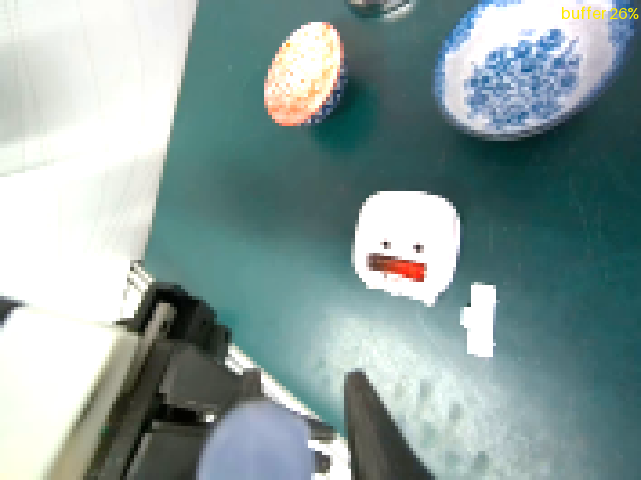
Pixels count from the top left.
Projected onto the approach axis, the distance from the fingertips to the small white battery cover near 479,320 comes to 12.2cm.
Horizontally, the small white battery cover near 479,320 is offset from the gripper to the right.
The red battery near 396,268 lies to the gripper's right.
